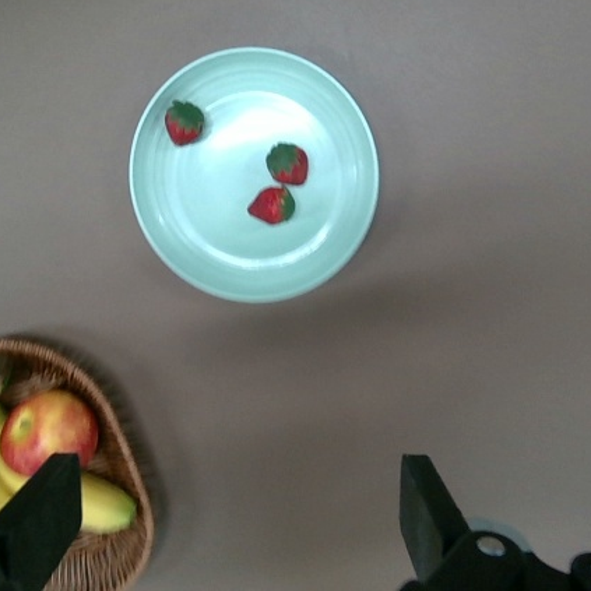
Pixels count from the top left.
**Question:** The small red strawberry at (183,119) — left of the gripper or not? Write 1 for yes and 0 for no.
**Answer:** 1

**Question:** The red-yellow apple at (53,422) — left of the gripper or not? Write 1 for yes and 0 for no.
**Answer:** 1

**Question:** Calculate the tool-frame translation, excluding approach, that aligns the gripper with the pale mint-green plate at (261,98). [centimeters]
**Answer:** left by 0.2 and up by 16.9

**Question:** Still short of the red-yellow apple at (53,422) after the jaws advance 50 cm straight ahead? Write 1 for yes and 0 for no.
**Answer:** 0

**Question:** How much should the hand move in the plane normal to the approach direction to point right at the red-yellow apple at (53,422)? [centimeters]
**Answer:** left by 17.4 and down by 9.5

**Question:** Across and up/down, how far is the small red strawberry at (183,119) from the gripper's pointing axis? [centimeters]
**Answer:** left by 6.2 and up by 14.9

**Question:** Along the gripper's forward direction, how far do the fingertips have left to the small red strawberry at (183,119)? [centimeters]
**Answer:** 26.6

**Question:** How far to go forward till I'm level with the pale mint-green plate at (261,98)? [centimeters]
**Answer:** 28.5

